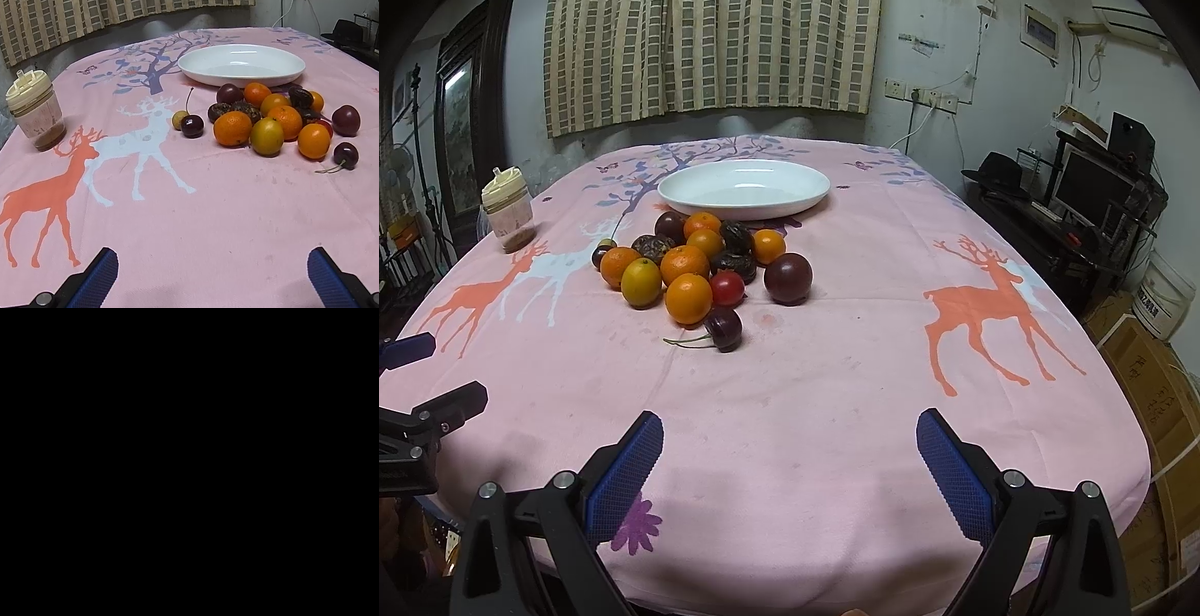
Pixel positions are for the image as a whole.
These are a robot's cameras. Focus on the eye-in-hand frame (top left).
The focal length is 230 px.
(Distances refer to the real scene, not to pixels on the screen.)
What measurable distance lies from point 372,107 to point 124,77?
1.724 ft

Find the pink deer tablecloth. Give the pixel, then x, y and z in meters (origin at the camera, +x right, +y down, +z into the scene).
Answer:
(216, 220), at (0.022, 0.057, 0.191)

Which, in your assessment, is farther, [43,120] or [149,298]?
[43,120]

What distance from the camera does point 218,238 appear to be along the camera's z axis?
0.580ft

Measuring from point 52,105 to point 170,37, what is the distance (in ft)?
1.927

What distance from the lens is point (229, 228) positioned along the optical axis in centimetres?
18.3

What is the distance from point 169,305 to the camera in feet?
0.452

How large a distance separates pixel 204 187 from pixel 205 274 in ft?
0.293

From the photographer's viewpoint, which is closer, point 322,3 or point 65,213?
point 65,213

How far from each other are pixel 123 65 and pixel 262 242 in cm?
59.0

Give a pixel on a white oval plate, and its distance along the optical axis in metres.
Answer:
[241, 65], 0.493 metres

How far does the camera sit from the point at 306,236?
162 millimetres

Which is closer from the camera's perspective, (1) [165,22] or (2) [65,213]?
(2) [65,213]

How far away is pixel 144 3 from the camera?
1.000 m

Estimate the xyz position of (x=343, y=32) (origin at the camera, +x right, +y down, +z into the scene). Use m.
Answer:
(0.886, -0.786, 1.040)

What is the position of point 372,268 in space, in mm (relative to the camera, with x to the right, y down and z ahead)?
(141, 85, 122)

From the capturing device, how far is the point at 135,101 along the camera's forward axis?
0.403 metres

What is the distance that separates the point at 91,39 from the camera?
111.0 cm

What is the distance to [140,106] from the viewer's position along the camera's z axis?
385 millimetres

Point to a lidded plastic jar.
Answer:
[36,111]
